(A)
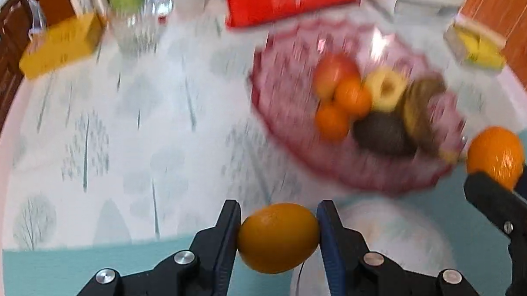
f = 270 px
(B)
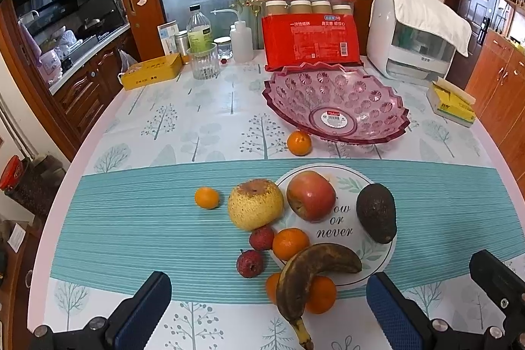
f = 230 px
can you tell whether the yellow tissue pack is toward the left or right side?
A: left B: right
B
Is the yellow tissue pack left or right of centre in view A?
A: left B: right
A
